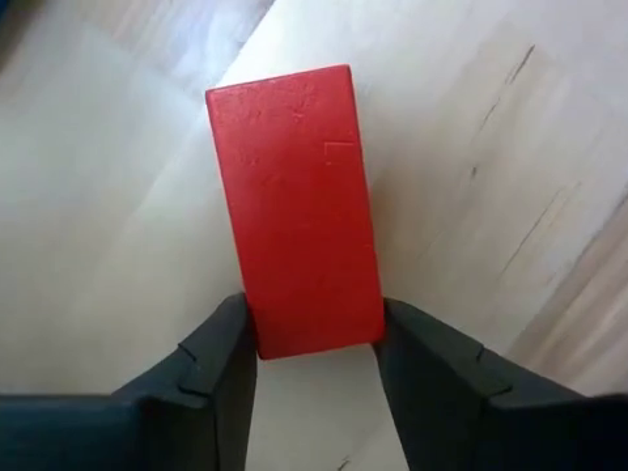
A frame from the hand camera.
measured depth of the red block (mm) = 82
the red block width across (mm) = 28
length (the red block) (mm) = 57
